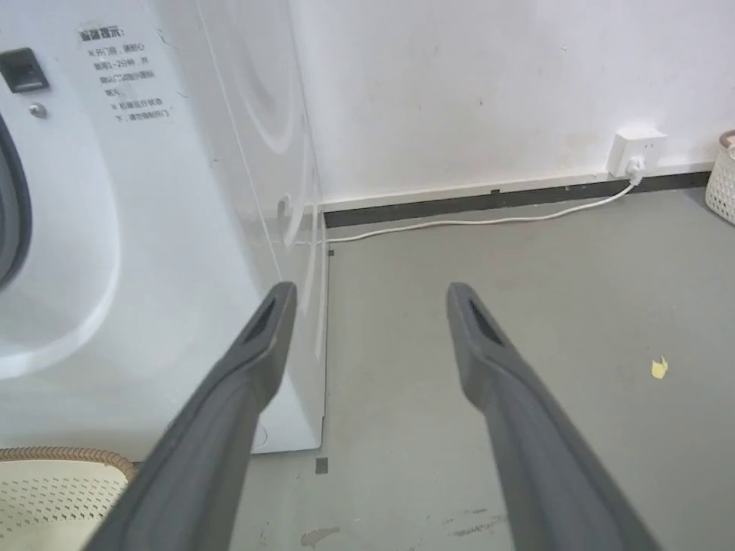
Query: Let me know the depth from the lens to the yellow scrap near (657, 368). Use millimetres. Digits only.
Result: 554
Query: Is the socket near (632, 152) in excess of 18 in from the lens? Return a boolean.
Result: True
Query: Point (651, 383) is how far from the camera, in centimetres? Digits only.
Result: 53.8
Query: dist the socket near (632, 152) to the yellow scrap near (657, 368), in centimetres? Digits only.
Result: 47.8
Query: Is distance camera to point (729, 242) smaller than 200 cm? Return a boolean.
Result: True
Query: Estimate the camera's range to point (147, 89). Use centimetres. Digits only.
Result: 19.1
